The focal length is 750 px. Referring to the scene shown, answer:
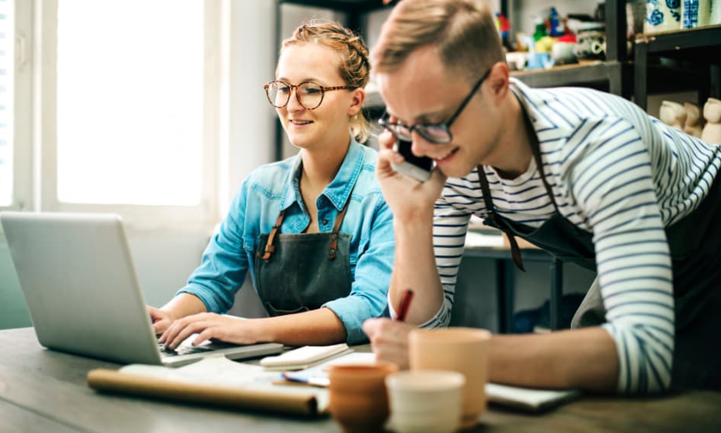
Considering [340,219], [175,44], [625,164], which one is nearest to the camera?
[625,164]

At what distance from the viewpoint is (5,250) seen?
9.03 ft

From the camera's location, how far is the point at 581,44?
2.44 m

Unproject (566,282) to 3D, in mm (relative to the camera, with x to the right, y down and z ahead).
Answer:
(828, 264, 3021)

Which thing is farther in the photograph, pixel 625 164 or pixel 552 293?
pixel 552 293

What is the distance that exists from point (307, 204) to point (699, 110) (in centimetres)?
132

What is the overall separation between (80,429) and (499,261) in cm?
240

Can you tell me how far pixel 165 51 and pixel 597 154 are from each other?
2.71m

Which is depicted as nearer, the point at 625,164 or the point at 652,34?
the point at 625,164

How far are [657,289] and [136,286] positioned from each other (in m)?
0.68

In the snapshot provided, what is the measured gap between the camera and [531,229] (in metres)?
1.25

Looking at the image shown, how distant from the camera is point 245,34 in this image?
352 cm

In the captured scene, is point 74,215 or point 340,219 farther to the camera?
point 340,219

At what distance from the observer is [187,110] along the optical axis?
344 centimetres

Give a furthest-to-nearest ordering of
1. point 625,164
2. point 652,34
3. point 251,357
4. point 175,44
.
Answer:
point 175,44, point 652,34, point 251,357, point 625,164

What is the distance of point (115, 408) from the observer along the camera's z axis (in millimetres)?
891

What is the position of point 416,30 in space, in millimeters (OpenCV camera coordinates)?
(76, -252, 1017)

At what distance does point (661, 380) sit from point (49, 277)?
2.94 feet

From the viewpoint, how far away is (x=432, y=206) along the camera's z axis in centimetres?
125

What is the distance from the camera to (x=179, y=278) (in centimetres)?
328

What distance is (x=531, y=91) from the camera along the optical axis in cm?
116

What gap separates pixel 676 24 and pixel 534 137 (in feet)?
4.60

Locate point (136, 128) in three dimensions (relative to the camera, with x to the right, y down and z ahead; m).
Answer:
(-0.97, -0.38, 3.24)
